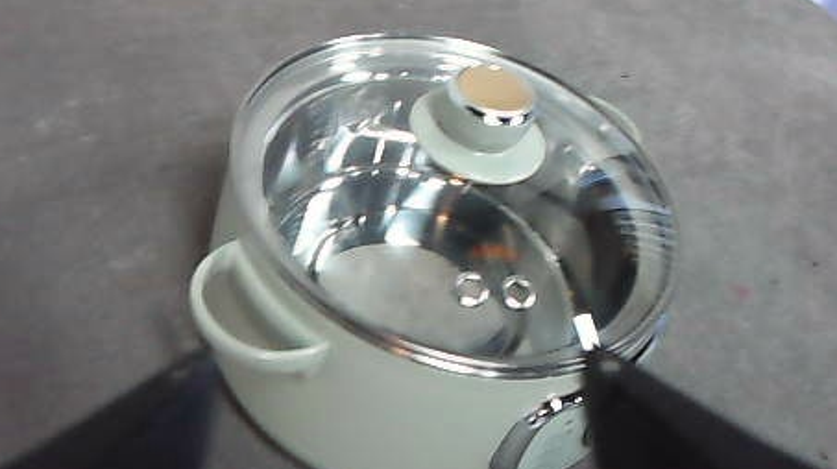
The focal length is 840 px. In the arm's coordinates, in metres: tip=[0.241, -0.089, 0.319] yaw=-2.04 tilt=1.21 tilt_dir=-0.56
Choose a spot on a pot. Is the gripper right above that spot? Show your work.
Pot: pixel (350, 405)
Going straight down, the gripper lands: below the image
Error right in the image ~ 0.023 m
Error up in the image ~ 0.140 m
Image right, in the arm's axes = (cos(yaw), sin(yaw)) = (cos(-2.04), sin(-2.04)) = (-0.452, -0.892)
Image up, in the arm's axes = (-sin(yaw), cos(yaw)) = (0.892, -0.452)
Move = error right * image right + error up * image up = 0.023 * (-0.452, -0.892) + 0.140 * (0.892, -0.452) = (0.114, -0.084) m
Target = tip + move = (0.241, -0.089) + (0.114, -0.084) = (0.355, -0.173) m
Length of the move = sqrt(0.114**2 + (-0.084)**2) = 0.142 m
Lined up (within 0.02 m)? 0.142 >= 0.02, so no
